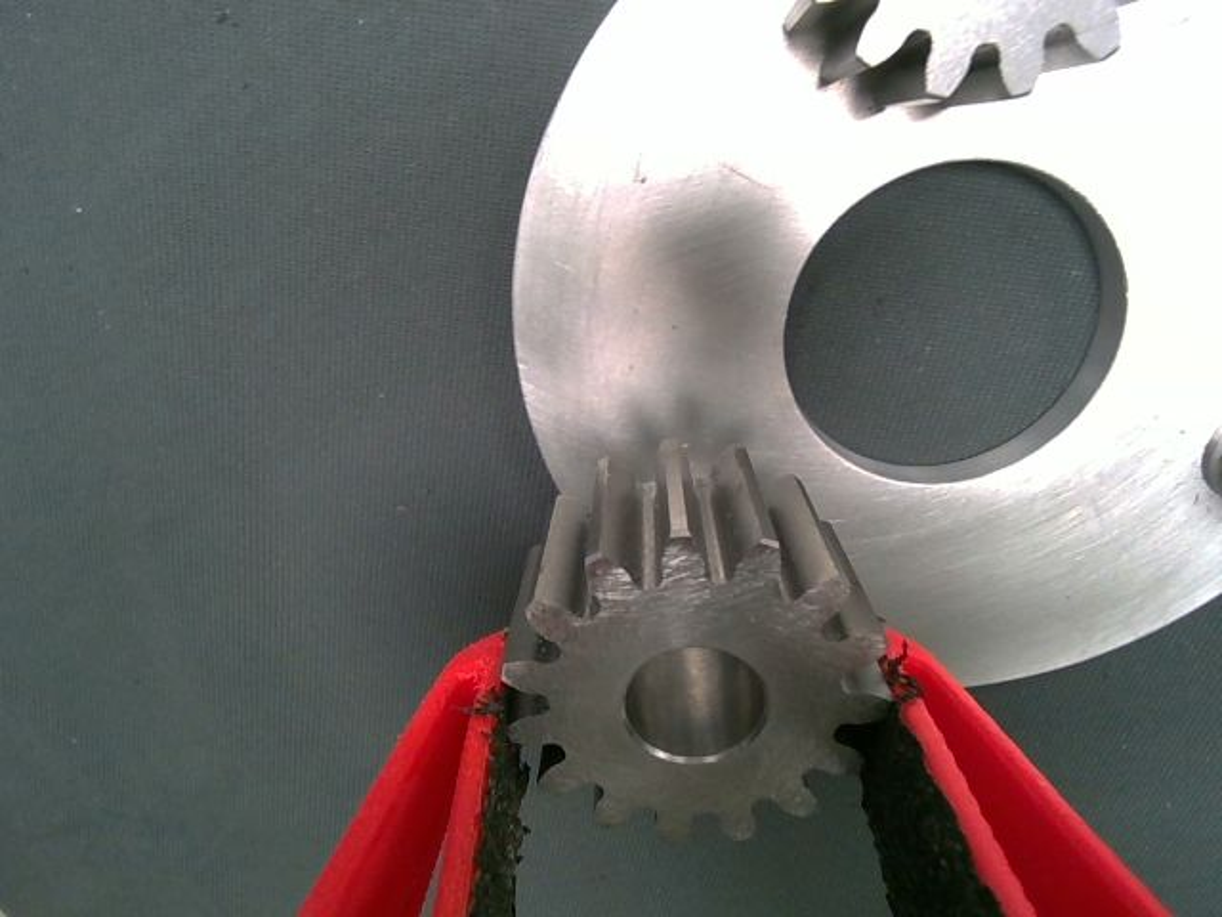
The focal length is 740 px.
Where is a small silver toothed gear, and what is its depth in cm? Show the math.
Position in the image: (718, 711)
Opposite edges: (683, 833), (714, 463)
Size in the image = √((714 − 683)² + (833 − 463)²) = 371 px
Real size ≈ 4.6 cm
Depth = focal length × real size ÷ size in the image = 740 × 4.6 ÷ 371 = 9.2 cm
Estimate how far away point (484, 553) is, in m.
0.144
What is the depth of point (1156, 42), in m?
0.092
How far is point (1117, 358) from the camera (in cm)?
11.0
